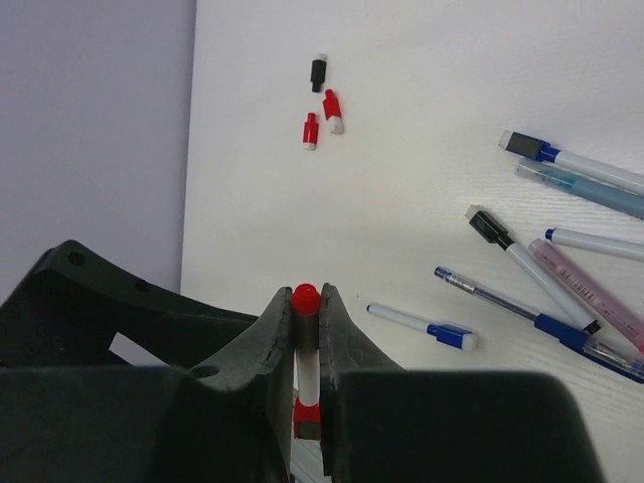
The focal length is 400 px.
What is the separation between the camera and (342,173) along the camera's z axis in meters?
0.41

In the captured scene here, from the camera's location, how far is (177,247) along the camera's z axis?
2.619ft

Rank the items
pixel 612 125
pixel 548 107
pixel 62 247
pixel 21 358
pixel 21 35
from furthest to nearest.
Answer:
pixel 21 35 → pixel 548 107 → pixel 612 125 → pixel 62 247 → pixel 21 358

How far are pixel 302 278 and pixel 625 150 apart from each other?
0.33 meters

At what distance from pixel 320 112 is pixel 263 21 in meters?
0.21

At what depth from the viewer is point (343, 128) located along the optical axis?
41.4cm

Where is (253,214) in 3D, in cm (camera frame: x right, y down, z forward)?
(-10.0, -4.1, 56.3)

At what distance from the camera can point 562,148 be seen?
249 millimetres

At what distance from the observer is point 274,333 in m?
0.10

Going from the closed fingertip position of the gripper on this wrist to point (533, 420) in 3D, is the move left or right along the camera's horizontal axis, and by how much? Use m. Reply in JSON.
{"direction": "right", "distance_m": 0.022}

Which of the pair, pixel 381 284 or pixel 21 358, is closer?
pixel 21 358

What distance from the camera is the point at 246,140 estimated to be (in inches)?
22.90

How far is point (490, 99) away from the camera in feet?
0.94

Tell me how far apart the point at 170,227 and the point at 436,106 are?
613 mm

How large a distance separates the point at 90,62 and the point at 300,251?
20.66 inches

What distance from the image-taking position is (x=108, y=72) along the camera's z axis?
0.69 m

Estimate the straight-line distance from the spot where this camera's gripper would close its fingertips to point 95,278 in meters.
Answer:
0.11

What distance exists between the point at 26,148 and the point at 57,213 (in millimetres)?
111

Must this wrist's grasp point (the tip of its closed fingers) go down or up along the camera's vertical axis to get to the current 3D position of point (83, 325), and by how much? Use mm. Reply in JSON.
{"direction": "down", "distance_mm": 20}

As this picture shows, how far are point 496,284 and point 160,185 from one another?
666mm

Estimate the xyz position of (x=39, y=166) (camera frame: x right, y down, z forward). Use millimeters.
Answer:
(-464, -127, 641)

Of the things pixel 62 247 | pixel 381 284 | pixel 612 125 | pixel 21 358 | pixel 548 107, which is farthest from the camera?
pixel 381 284

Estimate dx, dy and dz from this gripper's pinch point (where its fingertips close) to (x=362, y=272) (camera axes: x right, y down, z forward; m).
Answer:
(0.043, 0.008, 0.239)

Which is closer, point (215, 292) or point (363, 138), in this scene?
point (363, 138)

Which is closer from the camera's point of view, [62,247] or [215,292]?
[62,247]

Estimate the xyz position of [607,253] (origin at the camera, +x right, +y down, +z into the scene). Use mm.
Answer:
(163, 5, 226)

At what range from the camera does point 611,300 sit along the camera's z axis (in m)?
0.22
